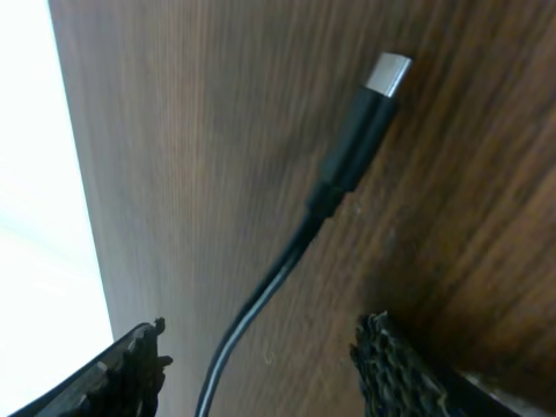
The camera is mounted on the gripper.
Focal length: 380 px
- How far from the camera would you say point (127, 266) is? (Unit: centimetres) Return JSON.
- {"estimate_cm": 26.5}
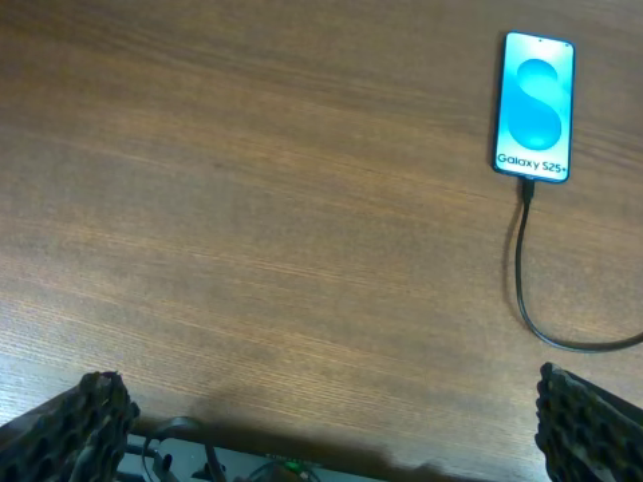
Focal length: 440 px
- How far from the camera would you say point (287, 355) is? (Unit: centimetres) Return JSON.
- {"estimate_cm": 36.7}
